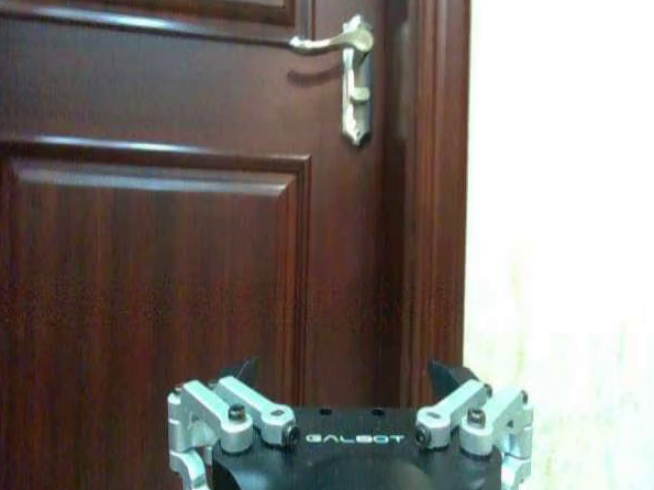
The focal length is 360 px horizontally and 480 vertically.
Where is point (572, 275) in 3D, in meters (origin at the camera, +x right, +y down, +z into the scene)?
(0.339, 0.031, 0.492)

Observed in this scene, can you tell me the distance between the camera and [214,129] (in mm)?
523

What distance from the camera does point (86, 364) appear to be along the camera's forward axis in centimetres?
50.2

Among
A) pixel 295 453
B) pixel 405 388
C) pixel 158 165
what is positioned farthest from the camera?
pixel 158 165

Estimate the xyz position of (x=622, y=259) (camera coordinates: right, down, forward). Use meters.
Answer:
(0.418, 0.016, 0.503)

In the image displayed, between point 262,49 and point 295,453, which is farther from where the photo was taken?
point 262,49

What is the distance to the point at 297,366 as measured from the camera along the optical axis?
21.34 inches

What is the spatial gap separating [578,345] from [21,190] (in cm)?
78.2

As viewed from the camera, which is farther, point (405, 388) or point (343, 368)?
point (343, 368)

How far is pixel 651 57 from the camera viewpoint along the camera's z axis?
51.1 centimetres

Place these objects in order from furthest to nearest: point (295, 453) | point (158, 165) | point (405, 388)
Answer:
point (158, 165) > point (405, 388) > point (295, 453)

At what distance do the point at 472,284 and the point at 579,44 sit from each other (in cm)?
29.5

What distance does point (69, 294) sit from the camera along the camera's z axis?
497mm

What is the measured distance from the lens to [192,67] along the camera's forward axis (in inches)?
20.39

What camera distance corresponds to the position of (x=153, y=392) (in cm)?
51.5

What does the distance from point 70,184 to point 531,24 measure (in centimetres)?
65.5

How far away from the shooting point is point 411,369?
45.8cm

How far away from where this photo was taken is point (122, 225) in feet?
1.662

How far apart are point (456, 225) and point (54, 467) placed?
60.2 centimetres

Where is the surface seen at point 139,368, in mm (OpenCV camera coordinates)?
(-268, 132, 512)

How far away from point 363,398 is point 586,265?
1.136 ft

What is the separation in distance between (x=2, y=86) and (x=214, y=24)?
0.948 feet

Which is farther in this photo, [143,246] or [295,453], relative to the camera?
[143,246]
